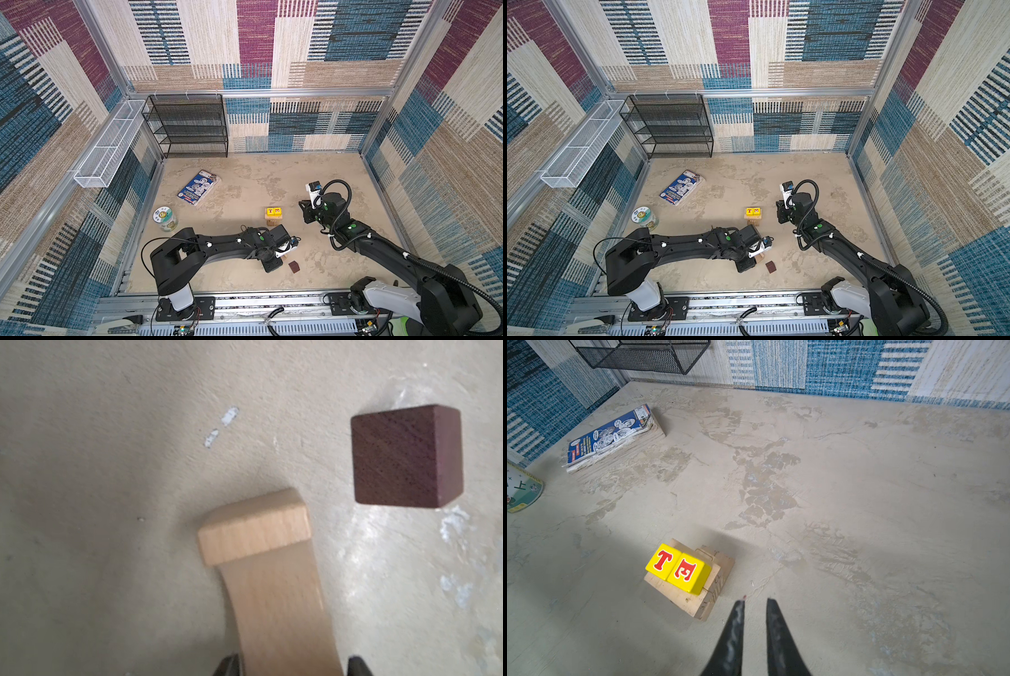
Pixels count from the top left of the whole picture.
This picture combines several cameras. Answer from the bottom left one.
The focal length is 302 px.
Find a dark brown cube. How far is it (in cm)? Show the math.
Position in the image: (405, 456)
Opposite edges: (404, 409), (410, 506)
Span in pixels = sqrt((410 - 404)^2 + (506 - 409)^2) = 97 px
Real span ≈ 2.9 cm
Distance from the camera = focal length * real span / span in pixels = 302 * 2.9 / 97 = 9.0 cm
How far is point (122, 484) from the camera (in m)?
0.10
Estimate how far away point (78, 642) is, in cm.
10.6
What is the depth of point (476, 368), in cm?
11.1
